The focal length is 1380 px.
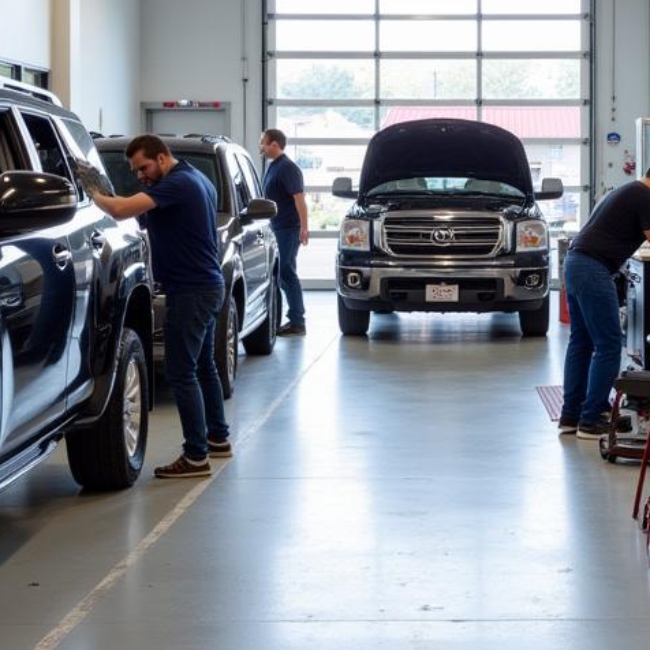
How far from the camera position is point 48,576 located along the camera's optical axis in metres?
5.35

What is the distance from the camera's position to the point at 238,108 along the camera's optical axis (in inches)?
787

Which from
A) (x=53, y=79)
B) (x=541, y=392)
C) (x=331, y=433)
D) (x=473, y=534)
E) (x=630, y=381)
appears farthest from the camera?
(x=53, y=79)

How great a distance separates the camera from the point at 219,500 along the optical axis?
6596mm

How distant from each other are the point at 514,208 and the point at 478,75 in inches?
303

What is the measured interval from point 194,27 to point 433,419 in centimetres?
1265

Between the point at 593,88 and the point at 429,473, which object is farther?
the point at 593,88

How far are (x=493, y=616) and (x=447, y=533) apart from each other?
3.75 ft

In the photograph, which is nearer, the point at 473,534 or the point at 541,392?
the point at 473,534

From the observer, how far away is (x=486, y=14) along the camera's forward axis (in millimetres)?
19740

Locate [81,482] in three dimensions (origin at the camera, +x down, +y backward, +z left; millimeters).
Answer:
(750, -6835, 1161)

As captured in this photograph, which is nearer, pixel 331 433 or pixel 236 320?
pixel 331 433

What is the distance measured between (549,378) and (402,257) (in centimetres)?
238

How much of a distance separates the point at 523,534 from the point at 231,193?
4880 millimetres

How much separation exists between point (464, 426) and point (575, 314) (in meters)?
1.06

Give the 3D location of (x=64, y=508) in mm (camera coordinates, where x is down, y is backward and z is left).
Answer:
(832, -6516, 1179)

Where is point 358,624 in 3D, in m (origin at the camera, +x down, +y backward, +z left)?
(1.00, -4.72, -0.12)

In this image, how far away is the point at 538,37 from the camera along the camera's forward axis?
19.7 m

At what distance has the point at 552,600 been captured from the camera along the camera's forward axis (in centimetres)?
494

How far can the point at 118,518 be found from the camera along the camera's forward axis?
6.31 meters

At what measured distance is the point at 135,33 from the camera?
19929mm

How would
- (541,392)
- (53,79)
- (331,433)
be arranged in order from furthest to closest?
(53,79)
(541,392)
(331,433)

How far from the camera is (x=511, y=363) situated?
11418mm
